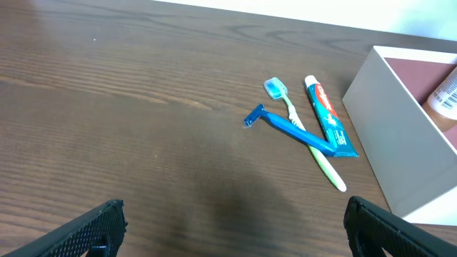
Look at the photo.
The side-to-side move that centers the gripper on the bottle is 28.2 cm to the right.
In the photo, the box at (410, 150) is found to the right of the gripper.
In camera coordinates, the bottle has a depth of 30.9 cm.
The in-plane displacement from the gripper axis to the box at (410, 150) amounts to 17.3 cm to the right and 4.4 cm down.
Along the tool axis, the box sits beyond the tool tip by 11.8 cm.
